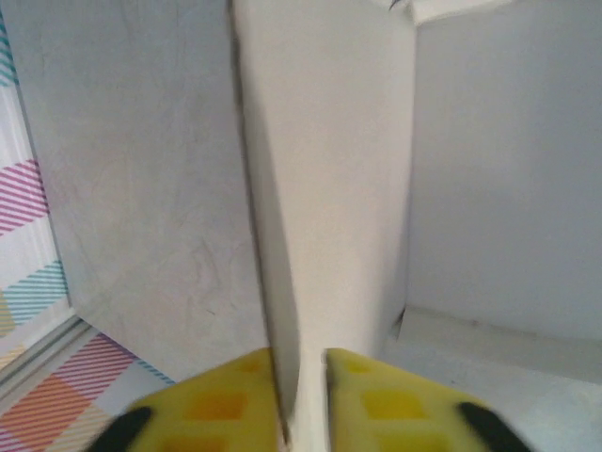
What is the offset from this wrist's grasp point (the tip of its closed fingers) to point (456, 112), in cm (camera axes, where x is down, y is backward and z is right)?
(-10.0, -11.5, 8.9)

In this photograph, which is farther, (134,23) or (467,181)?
(134,23)

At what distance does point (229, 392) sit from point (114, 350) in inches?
26.69

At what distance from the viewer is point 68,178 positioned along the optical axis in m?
0.420

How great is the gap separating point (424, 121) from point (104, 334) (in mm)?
666

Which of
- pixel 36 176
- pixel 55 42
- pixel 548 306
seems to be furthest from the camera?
pixel 36 176

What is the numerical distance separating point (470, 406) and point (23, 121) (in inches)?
19.50

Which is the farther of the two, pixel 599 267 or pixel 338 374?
pixel 599 267

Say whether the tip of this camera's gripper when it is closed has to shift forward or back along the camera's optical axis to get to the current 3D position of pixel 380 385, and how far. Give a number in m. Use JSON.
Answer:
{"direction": "back", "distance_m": 0.022}

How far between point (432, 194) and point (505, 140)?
2.07 inches

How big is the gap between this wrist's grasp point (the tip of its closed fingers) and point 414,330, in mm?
239

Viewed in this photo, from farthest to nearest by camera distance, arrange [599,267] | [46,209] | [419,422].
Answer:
[46,209] > [599,267] > [419,422]

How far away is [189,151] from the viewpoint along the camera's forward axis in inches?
12.40

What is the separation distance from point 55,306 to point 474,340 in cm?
60.9

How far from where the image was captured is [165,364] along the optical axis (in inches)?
21.98

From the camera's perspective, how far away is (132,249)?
43.4 cm

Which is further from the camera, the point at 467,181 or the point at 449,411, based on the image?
the point at 467,181

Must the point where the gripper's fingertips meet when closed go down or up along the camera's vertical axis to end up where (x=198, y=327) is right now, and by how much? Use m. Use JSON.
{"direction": "down", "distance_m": 0.088}

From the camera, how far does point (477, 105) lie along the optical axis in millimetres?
203

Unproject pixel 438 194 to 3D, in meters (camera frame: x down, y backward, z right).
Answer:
(-0.021, -0.238, 0.092)

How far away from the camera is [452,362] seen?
30.5 cm

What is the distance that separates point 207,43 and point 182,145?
0.296 ft

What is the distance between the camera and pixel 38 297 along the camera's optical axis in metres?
0.547

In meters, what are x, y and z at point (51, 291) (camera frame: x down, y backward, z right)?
(0.099, -0.563, -0.377)

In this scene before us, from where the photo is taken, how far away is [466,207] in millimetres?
233

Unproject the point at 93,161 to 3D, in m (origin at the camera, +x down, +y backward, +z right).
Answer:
(-0.068, -0.382, -0.211)

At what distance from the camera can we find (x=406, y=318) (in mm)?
302
